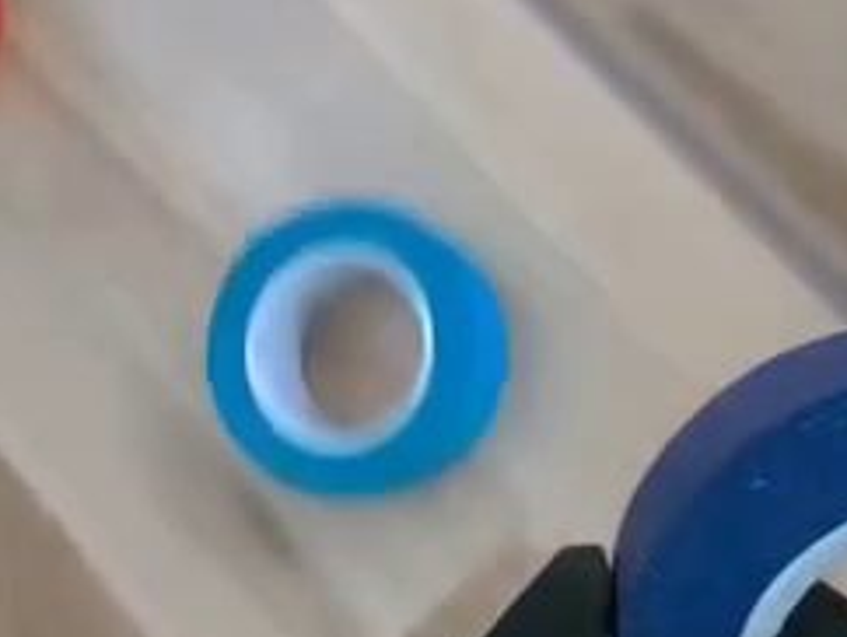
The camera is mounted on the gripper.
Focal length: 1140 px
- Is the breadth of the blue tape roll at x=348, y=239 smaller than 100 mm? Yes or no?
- Yes.
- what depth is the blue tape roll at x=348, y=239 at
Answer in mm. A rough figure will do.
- 240 mm.
